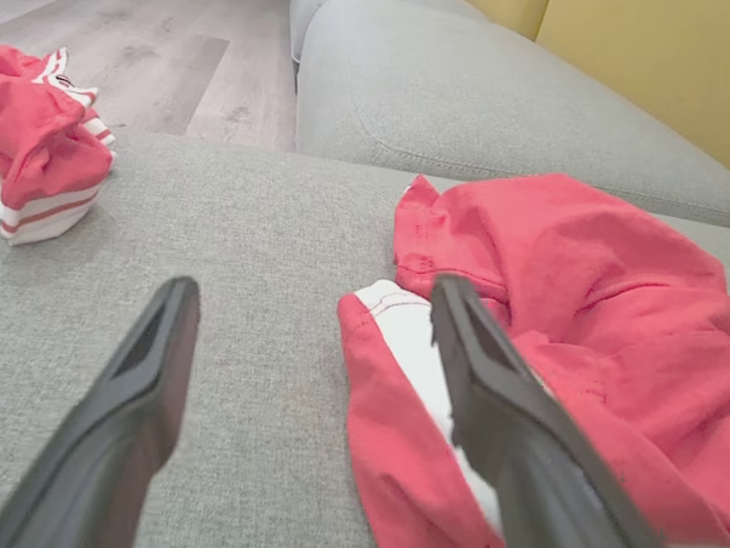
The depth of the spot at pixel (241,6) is 286 centimetres.
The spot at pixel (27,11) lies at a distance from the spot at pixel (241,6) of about 113 centimetres.
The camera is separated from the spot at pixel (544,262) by 26 centimetres.
